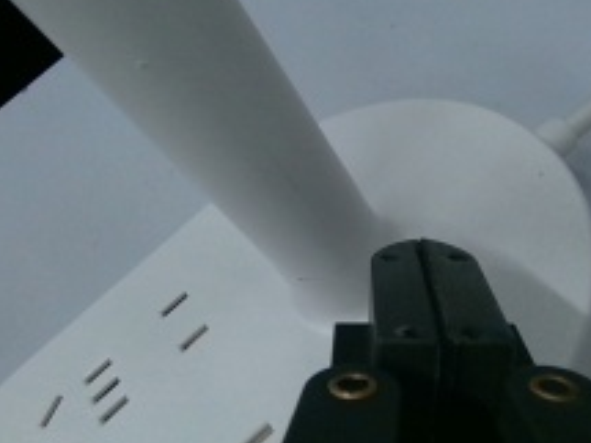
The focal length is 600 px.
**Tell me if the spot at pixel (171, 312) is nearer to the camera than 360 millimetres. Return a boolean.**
True

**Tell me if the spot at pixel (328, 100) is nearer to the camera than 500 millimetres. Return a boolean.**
True

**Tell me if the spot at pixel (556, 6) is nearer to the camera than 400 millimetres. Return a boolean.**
True

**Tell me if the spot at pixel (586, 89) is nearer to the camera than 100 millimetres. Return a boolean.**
False

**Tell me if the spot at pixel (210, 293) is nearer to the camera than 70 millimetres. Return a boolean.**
False

